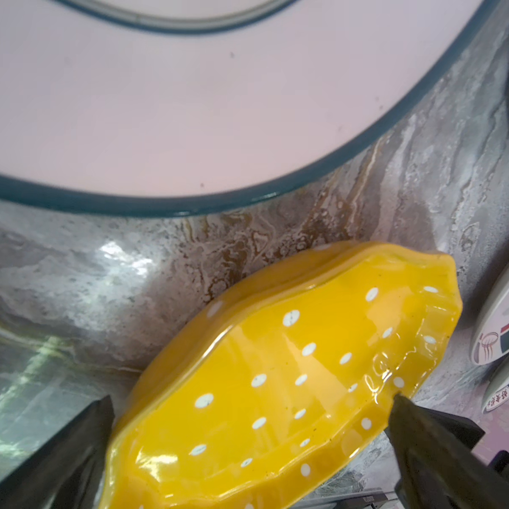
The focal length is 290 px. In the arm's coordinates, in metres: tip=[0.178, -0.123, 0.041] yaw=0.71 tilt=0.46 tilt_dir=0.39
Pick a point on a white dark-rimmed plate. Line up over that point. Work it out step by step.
White dark-rimmed plate: at (65, 104)
Spot straight below the gripper: (214, 337)
Gap right in the image ~ -0.026 m
Gap up in the image ~ 0.086 m
Image right, in the arm's axes = (cos(yaw), sin(yaw)) = (cos(0.71), sin(0.71)) = (0.758, 0.652)
Image up, in the arm's axes = (-sin(yaw), cos(yaw)) = (-0.652, 0.758)
Move = gap right * image right + gap up * image up = -0.026 * (0.758, 0.652) + 0.086 * (-0.652, 0.758) = (-0.076, 0.048) m
Goal = tip + move = (0.178, -0.123) + (-0.076, 0.048) = (0.102, -0.075) m
Length of the move = sqrt((-0.076)**2 + 0.048**2) = 0.090 m
Lined up to begin with (within 0.02 m)? 0.090 >= 0.02, so no
